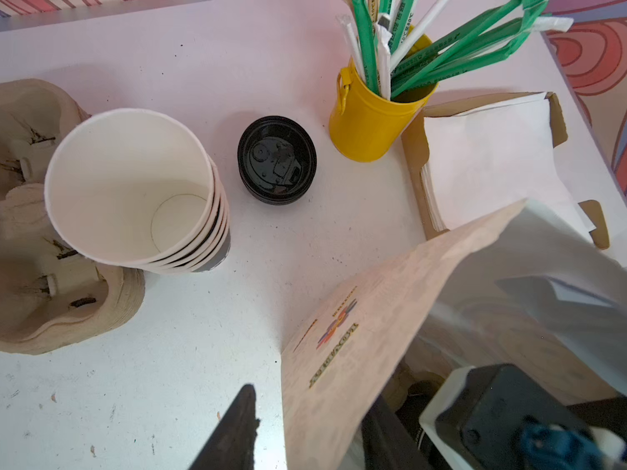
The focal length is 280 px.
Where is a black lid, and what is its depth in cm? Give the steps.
Position in the image: (277, 158)
Edges: (238, 160), (316, 160)
Span in pixels = 316 - 238 = 78 px
Real span ~ 9.0 cm
Distance from the camera = focal length * real span / span in pixels = 280 * 9.0 / 78 = 32.3 cm
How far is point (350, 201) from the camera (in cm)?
37.1
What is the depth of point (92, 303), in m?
0.25
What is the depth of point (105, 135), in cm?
17.1
